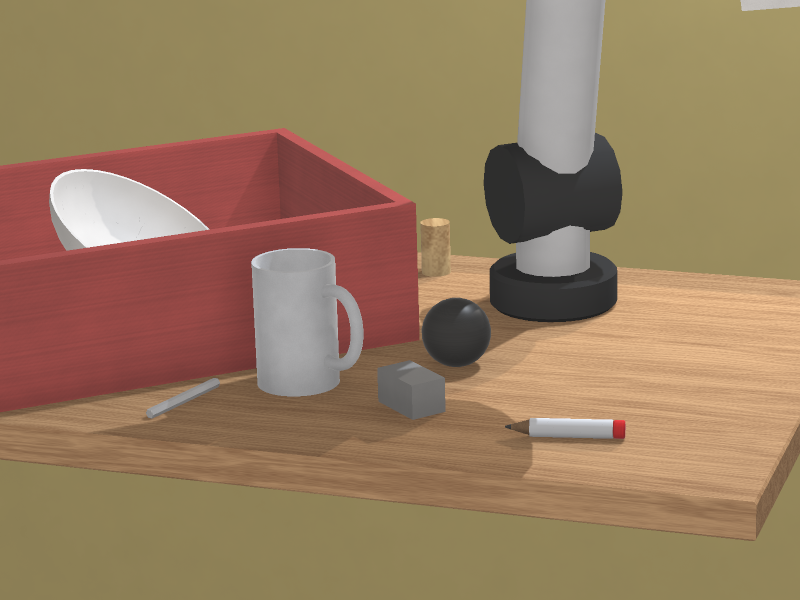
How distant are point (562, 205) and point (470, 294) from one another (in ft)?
0.49

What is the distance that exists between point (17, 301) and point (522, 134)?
461 mm

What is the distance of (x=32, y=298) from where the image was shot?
1909 mm

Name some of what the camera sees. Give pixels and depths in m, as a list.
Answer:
- marker [571, 428]: 1.828 m
- mug [300, 322]: 1.920 m

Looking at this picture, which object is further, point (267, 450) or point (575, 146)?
point (575, 146)

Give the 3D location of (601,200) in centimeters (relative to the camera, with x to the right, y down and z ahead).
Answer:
(17.2, -8.5, 208.7)

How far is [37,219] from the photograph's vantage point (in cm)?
219.8

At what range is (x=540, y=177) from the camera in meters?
2.06

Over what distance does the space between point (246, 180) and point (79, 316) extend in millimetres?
380

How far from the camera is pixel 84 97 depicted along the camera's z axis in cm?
269.2

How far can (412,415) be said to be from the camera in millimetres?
1881

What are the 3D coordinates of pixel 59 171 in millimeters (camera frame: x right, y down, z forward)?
(-306, -116, 2194)

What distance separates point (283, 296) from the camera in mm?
1914

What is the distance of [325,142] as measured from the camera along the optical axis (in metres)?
2.61

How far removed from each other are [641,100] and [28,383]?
81.8 cm

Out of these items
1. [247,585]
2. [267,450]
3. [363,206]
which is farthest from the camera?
[247,585]

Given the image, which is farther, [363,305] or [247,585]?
[247,585]

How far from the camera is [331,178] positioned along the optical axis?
2.16 metres
